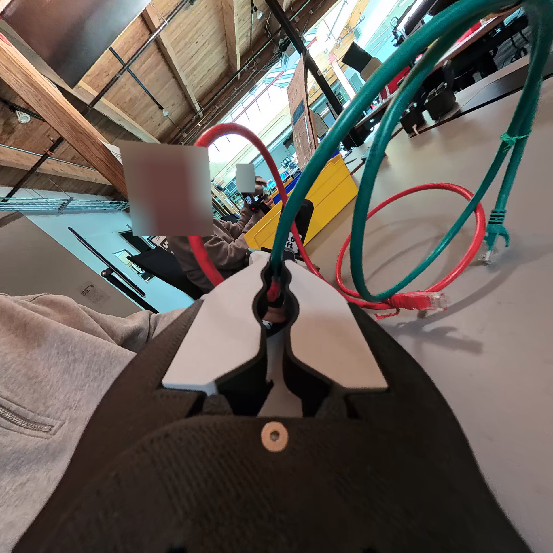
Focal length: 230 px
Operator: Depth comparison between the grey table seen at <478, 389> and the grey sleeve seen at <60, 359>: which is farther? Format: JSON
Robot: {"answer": "grey sleeve"}
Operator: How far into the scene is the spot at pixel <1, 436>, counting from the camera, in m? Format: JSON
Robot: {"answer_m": 0.197}
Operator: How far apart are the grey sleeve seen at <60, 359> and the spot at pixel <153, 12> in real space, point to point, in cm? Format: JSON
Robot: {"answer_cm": 415.3}
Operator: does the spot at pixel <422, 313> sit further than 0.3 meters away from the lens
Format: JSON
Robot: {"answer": false}
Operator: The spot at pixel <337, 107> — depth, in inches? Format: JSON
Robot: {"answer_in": 58.0}
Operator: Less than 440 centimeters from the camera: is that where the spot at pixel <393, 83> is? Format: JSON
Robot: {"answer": true}
